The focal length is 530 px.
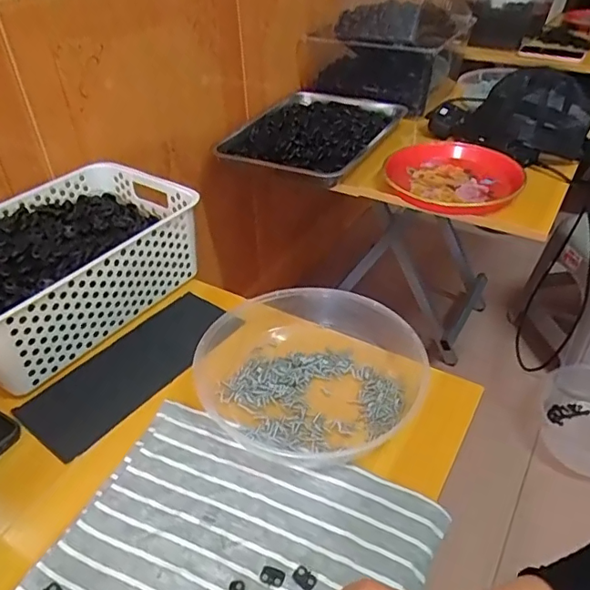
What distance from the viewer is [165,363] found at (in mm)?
821

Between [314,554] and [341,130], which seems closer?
[314,554]

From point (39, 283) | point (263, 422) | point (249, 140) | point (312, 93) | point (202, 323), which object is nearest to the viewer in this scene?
point (263, 422)

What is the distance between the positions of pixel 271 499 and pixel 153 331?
0.41m

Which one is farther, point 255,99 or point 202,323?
point 255,99

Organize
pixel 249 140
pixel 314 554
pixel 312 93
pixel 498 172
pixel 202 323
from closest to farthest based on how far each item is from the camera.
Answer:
pixel 314 554 → pixel 202 323 → pixel 498 172 → pixel 249 140 → pixel 312 93

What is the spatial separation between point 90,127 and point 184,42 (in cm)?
33.4

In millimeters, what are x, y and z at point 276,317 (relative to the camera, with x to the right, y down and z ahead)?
(-22, 27, 642)

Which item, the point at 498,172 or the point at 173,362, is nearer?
the point at 173,362

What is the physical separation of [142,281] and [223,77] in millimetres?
547

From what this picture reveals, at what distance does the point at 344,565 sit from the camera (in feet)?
1.36

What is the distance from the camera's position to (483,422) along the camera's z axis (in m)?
1.09

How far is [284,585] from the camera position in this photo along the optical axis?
1.332 ft

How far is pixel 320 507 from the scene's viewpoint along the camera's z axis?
1.488 ft

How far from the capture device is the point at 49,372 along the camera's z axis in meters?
0.57

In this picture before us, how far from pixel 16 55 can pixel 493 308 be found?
1.27 metres

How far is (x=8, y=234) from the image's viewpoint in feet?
2.09

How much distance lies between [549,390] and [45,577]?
3.548ft

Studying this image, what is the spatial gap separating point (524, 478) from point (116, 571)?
2.808 feet

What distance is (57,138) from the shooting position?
2.417ft

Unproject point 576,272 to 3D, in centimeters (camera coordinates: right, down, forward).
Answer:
(59.7, -4.7, 113.1)

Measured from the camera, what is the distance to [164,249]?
2.110 feet

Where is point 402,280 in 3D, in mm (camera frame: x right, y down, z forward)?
(235, -31, 1162)
